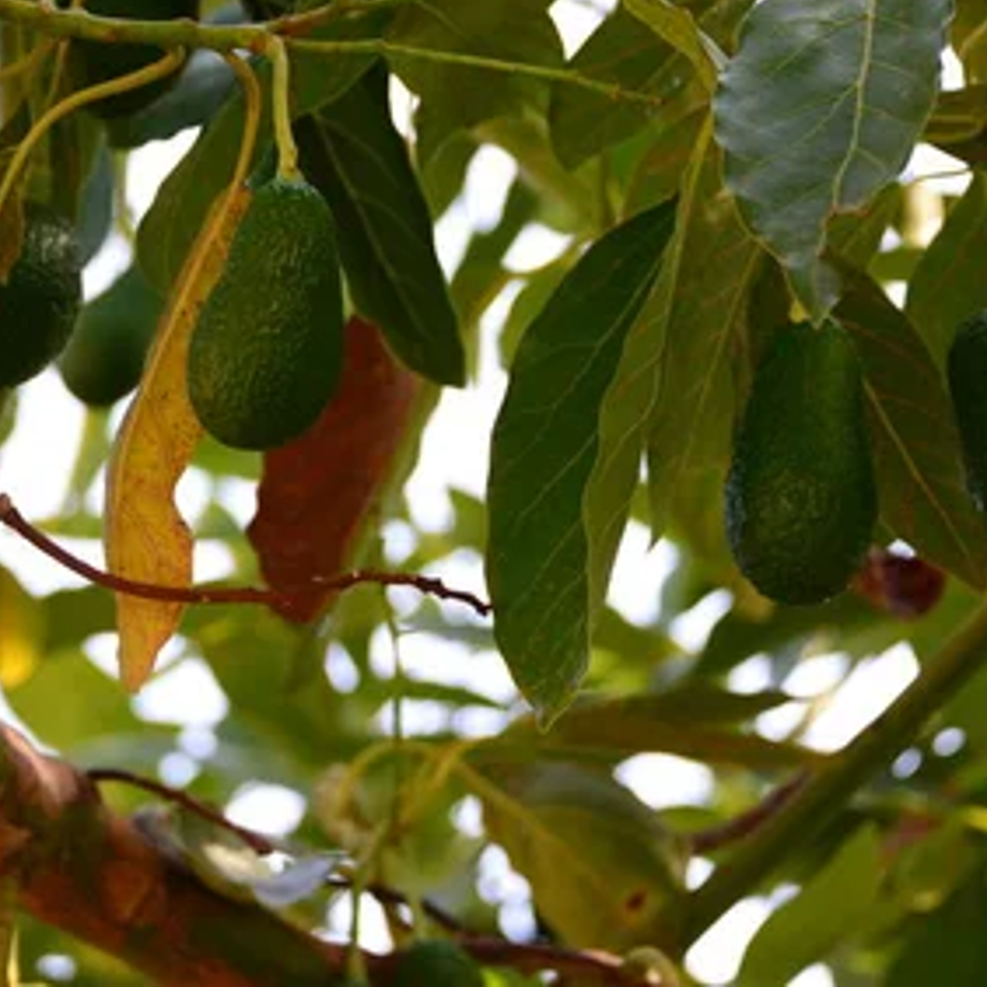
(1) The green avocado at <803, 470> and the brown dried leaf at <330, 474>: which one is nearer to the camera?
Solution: the green avocado
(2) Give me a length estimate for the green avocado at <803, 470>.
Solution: 0.09 m
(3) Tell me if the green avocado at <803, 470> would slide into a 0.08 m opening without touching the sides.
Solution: yes
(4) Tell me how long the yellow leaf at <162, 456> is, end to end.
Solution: 0.18 m
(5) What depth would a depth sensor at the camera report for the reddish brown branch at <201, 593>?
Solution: 1.52 m
